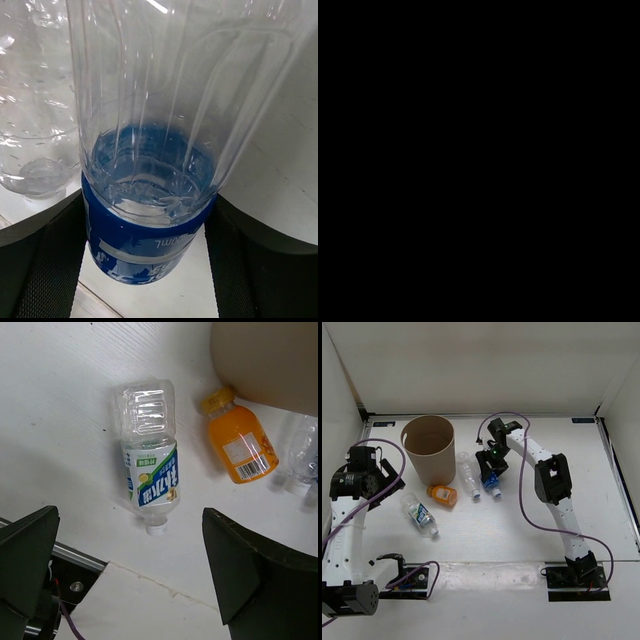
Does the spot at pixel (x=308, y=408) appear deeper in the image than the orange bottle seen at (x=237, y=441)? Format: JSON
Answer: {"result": false}
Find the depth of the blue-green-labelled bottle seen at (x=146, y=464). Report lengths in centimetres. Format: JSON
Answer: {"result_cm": 29.3}
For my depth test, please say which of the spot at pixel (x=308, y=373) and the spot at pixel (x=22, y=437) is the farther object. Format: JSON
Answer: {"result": "spot at pixel (x=22, y=437)"}
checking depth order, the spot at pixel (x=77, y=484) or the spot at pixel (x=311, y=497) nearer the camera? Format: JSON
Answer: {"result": "spot at pixel (x=77, y=484)"}
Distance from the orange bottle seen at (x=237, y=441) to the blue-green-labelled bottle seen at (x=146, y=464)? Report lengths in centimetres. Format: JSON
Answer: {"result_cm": 11.3}
